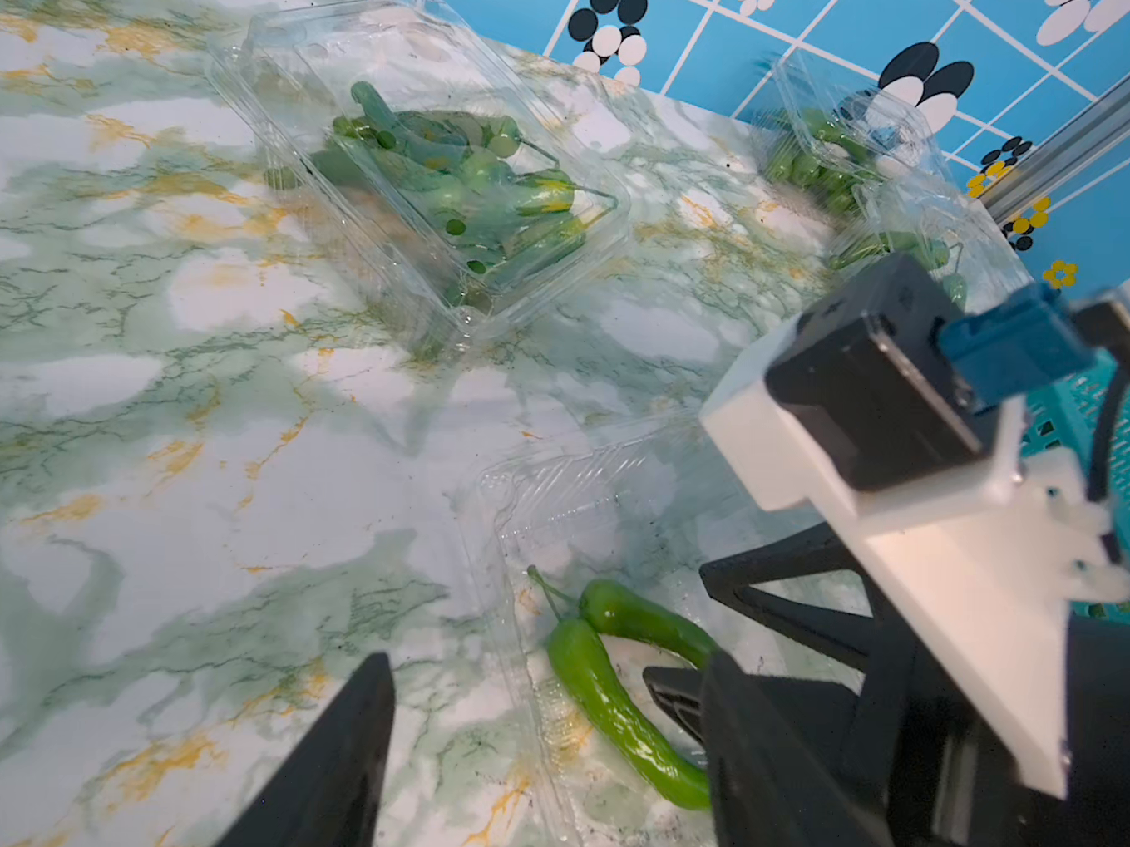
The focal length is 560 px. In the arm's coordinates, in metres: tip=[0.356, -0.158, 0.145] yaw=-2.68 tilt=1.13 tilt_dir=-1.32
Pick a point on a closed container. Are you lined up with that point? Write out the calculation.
Closed container: at (430, 182)
Where the gripper would land if lowered straight down: (383, 737)
Gap right in the picture ~ -0.022 m (measured parallel to the ground, though from here the point appears right of the landing spot)
Gap up in the picture ~ 0.195 m
Picture right, in the arm's axes = (cos(yaw), sin(yaw)) = (cos(-2.68), sin(-2.68)) = (-0.895, -0.445)
Picture up, in the arm's axes = (-sin(yaw), cos(yaw)) = (0.445, -0.895)
Move = gap right * picture right + gap up * picture up = -0.022 * (-0.895, -0.445) + 0.195 * (0.445, -0.895) = (0.106, -0.165) m
Goal = tip + move = (0.356, -0.158) + (0.106, -0.165) = (0.462, -0.323) m
Distance to move = sqrt(0.106**2 + (-0.165)**2) = 0.196 m
Lined up (within 0.02 m)? 0.196 >= 0.02, so no
